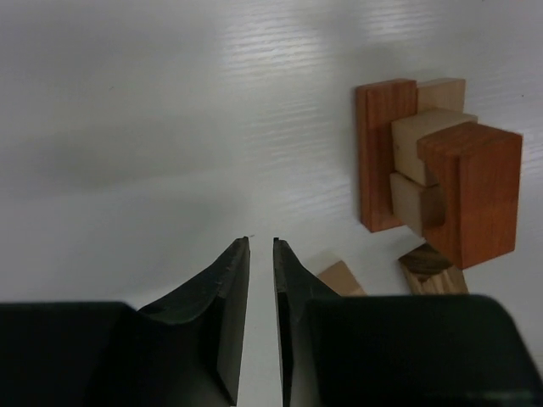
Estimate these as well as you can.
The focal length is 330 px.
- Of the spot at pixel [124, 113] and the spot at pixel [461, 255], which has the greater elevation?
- the spot at pixel [461, 255]
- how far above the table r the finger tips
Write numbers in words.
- fifty-four millimetres
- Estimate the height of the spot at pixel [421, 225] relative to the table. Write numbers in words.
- forty-four millimetres
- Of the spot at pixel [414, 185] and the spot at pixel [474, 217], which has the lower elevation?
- the spot at pixel [414, 185]
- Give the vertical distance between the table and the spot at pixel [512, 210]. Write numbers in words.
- seventy-three millimetres
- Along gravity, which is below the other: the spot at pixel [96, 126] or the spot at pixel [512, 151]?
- the spot at pixel [96, 126]
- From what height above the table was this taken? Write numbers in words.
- one hundred eighty-one millimetres
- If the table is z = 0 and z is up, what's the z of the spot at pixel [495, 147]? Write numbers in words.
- seventy-two millimetres
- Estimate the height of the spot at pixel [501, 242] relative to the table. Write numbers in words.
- seventy-three millimetres
